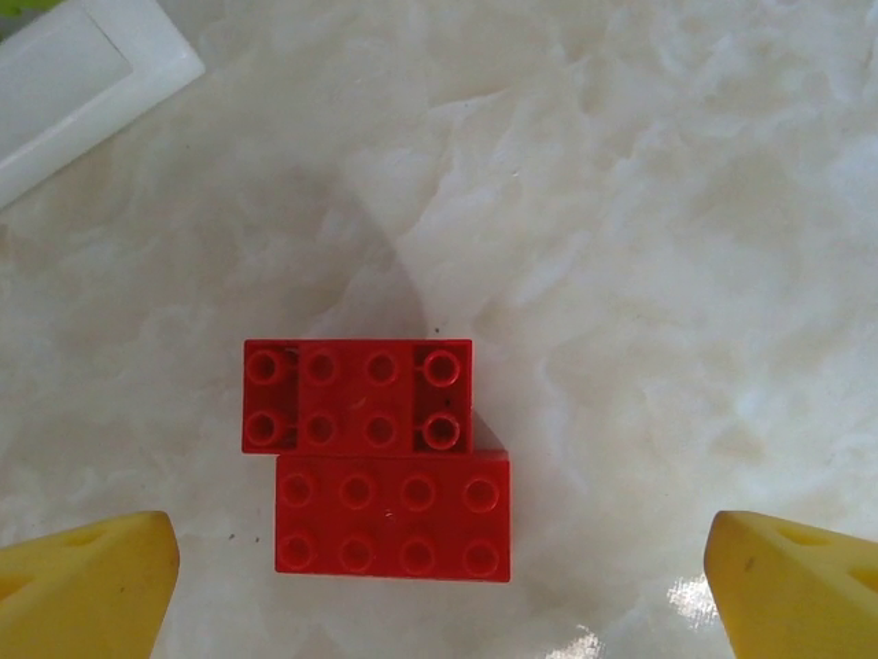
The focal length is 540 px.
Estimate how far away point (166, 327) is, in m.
0.17
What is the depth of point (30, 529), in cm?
17.4
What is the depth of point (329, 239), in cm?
16.9
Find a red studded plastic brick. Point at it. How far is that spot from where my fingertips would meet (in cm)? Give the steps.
Where the fingertips would meet: pixel (442, 539), depth: about 9.3 cm
Red studded plastic brick: pixel (416, 518), depth: about 14.0 cm
Forward = object depth - fingertip depth = 14.0 - 9.3 = 4.7 cm
Right of the fingertips: about -0.7 cm
Down from the fingertips: about 1.2 cm
Distance = sqrt(forward^2 + right^2 + down^2) = sqrt(4.7^2 + (-0.7)^2 + 1.2^2) = 4.9 cm
